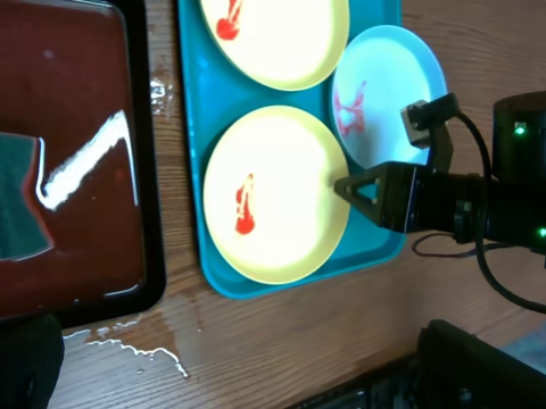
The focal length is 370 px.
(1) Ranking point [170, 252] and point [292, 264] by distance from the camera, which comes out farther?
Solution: It's point [292, 264].
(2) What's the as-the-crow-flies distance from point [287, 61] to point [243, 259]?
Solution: It comes to 21.8 centimetres.
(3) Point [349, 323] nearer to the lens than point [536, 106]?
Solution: No.
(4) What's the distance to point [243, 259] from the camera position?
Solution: 38.4 centimetres or so.
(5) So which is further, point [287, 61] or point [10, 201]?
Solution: The more distant is point [287, 61].
